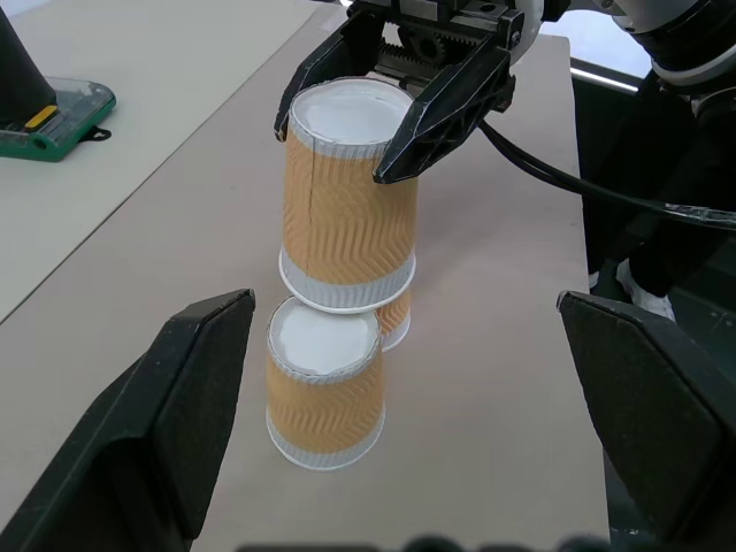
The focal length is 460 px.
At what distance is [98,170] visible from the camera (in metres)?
0.404

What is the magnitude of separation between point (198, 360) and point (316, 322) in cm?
13.2

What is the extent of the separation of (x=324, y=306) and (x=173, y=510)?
139 mm

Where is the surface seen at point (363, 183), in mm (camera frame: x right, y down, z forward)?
(-1, -35, 171)

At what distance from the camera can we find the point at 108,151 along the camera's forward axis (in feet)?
1.396

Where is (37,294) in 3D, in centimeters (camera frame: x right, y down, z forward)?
(-22.7, 1.3, 30.7)

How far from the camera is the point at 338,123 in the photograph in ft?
0.561

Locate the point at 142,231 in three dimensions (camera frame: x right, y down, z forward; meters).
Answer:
(-0.178, -0.035, 0.355)

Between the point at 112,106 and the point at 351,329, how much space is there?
42.2cm

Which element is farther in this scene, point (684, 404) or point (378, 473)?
point (378, 473)

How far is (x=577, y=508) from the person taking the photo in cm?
22.7

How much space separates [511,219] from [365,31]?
219 mm

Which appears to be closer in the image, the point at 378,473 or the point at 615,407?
the point at 615,407

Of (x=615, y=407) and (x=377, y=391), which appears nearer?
(x=615, y=407)

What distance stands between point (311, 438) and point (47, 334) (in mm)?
196

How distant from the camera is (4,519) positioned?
0.216 metres

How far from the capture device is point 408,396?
0.879ft

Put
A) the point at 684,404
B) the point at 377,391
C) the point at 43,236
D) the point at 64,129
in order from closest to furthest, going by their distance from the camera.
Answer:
1. the point at 684,404
2. the point at 377,391
3. the point at 43,236
4. the point at 64,129

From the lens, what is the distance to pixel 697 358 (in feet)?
0.220

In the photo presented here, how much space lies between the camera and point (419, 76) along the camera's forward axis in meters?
0.224

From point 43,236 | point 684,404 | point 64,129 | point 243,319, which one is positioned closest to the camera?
point 684,404

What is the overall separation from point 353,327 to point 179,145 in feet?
1.084

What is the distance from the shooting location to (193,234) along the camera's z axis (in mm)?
356
